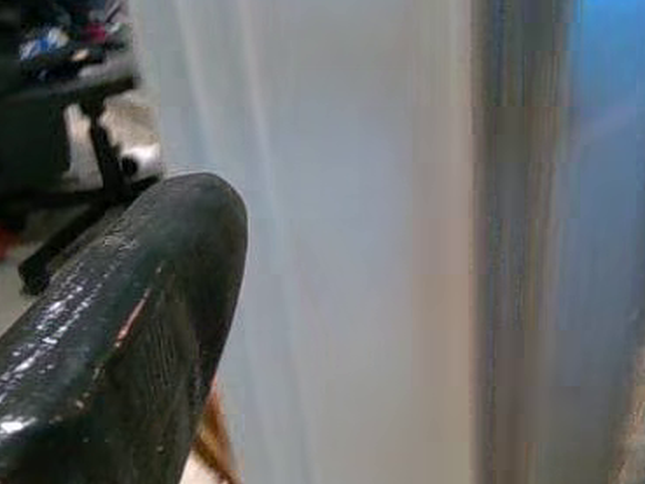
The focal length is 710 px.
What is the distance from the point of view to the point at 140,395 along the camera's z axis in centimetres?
7.0

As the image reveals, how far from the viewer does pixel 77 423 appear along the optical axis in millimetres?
62

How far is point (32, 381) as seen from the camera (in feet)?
0.207

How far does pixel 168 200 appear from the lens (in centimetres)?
9.0

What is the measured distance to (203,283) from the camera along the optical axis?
84 mm

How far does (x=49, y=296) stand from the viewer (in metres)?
0.072

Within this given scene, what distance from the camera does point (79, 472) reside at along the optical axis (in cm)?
6.3

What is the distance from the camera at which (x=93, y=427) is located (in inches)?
2.51
